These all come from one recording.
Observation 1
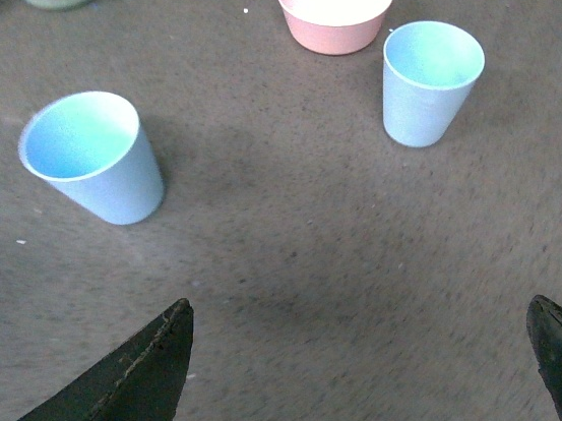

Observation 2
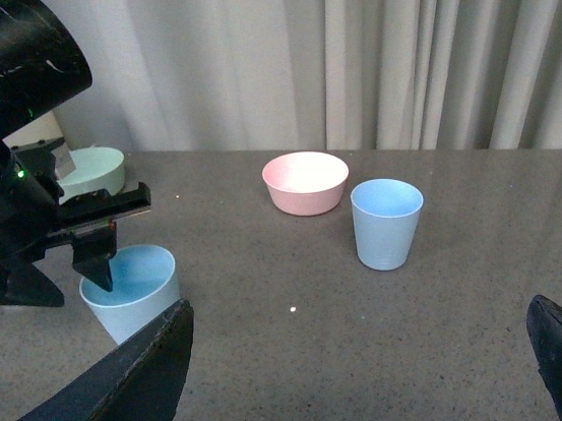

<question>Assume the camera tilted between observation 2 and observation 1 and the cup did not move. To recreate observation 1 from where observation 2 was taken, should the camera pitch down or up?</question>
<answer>down</answer>
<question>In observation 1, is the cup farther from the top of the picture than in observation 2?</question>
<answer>no</answer>
